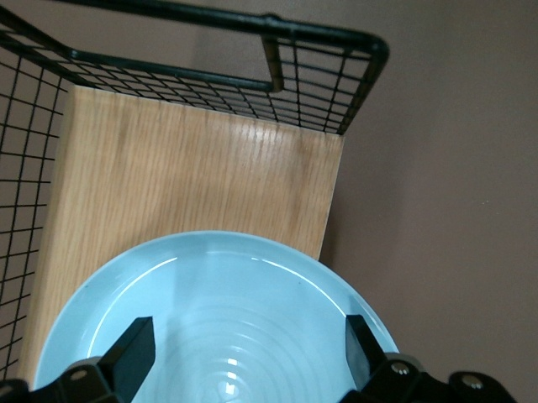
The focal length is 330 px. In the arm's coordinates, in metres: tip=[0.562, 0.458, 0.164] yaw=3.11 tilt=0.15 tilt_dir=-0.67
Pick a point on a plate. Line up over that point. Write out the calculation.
Plate: pixel (247, 311)
Where the gripper would land: (249, 321)
Offset right in the picture ~ 0.000 m
Offset up in the picture ~ 0.007 m
Picture right, in the arm's axes = (cos(yaw), sin(yaw)) = (cos(3.11), sin(3.11)) = (-1.000, 0.032)
Picture up, in the arm's axes = (-sin(yaw), cos(yaw)) = (-0.032, -1.000)
Move = offset right * picture right + offset up * picture up = 0.000 * (-1.000, 0.032) + 0.007 * (-0.032, -1.000) = (0.000, -0.007) m
New position = tip + move = (0.562, 0.458) + (0.000, -0.007) = (0.562, 0.451) m
Length of the move = sqrt(0.000**2 + (-0.007)**2) = 0.007 m
Already lined up (within 0.02 m)? 0.007 < 0.02, so yes
